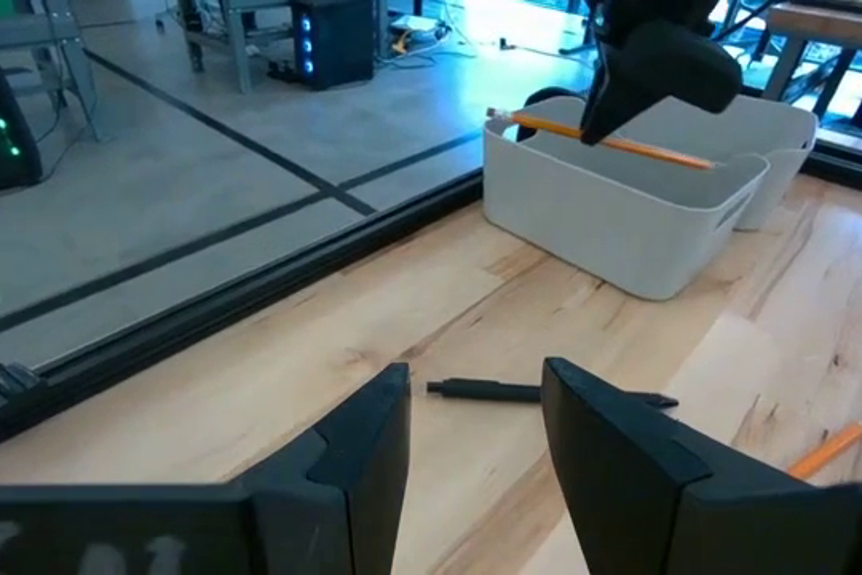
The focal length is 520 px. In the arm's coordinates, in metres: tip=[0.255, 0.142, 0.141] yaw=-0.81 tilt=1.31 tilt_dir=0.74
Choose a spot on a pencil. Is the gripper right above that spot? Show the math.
Pencil: at (834, 446)
Where the gripper would land: below the image
Gap right in the image ≈ 0.226 m
Gap up in the image ≈ 0.105 m
Image right, in the arm's axes = (cos(yaw), sin(yaw)) = (cos(-0.81), sin(-0.81)) = (0.689, -0.724)
Image up, in the arm's axes = (-sin(yaw), cos(yaw)) = (0.724, 0.689)
Move = gap right × image right + gap up × image up = 0.226 × (0.689, -0.724) + 0.105 × (0.724, 0.689) = (0.232, -0.091) m
New position = tip + move = (0.255, 0.142) + (0.232, -0.091) = (0.487, 0.051) m
Length of the move = √(0.232² + (-0.091)²) = 0.249 m
Lined up (within 0.02 m)? 0.249 ≥ 0.02, so no
